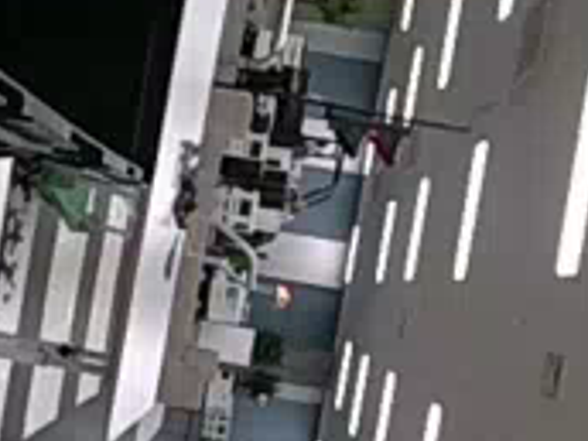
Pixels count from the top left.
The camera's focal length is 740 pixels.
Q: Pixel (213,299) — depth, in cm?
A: 976.2
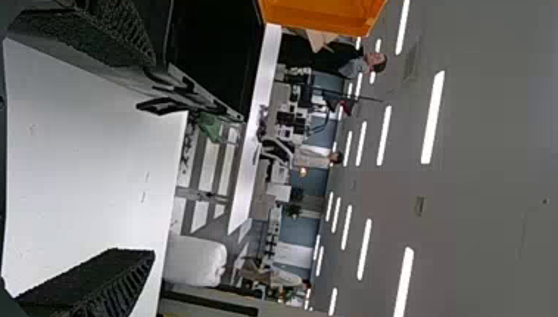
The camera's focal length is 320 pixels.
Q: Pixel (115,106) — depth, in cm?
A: 41.6
